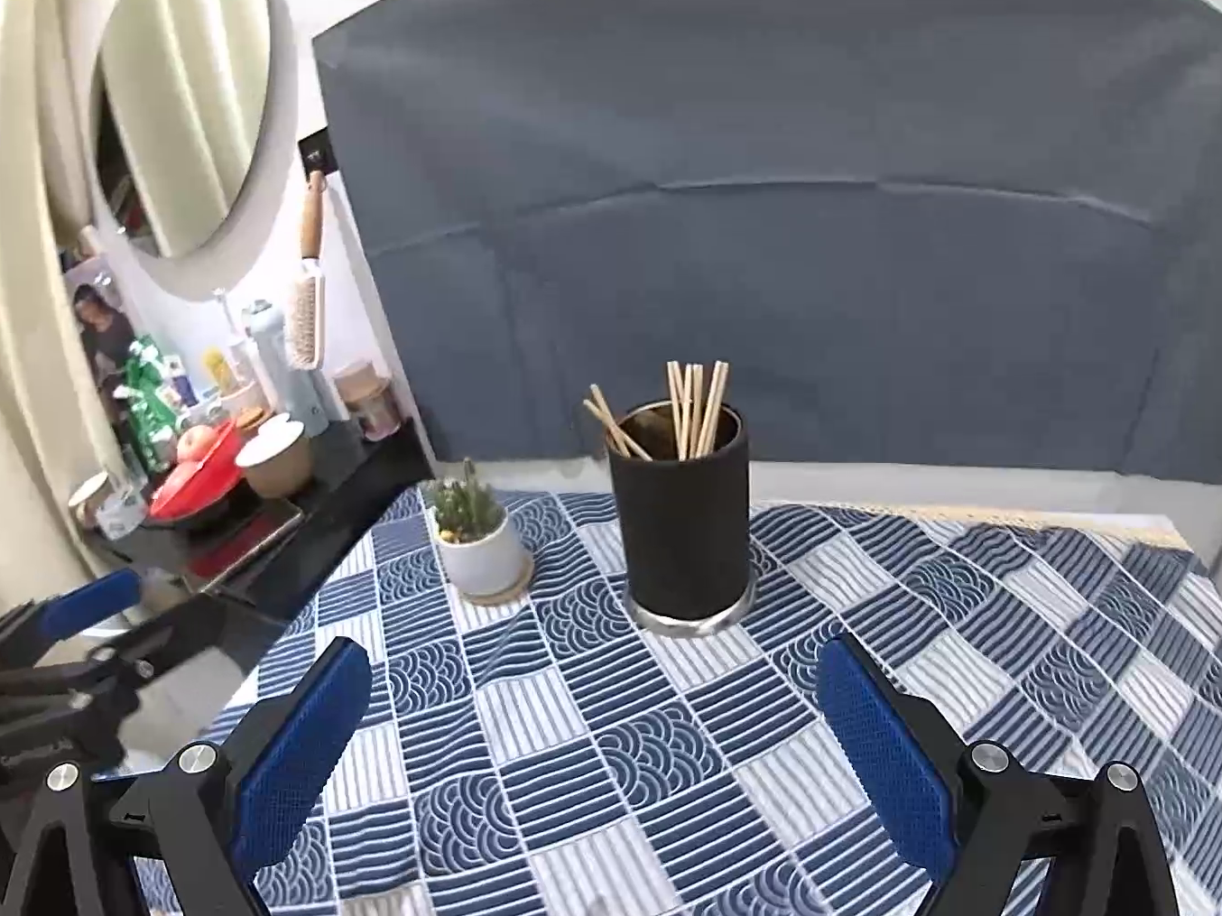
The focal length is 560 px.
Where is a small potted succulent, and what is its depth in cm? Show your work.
Location: (479, 547)
Endpoints: (439, 554), (509, 517)
Size in the image = sqrt((509 - 439)**2 + (554 - 517)**2) = 79 px
Real size ~ 7.1 cm
Distance from the camera = focal length * real size / size in the image = 560 * 7.1 / 79 = 50.3 cm
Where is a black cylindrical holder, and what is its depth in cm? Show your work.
Location: (680, 510)
Endpoints: (619, 520), (747, 516)
Size in the image = sqrt((747 - 619)**2 + (520 - 516)**2) = 128 px
Real size ~ 9.5 cm
Distance from the camera = focal length * real size / size in the image = 560 * 9.5 / 128 = 41.6 cm
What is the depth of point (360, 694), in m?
0.107
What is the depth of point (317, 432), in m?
0.775
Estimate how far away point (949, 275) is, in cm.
41.7
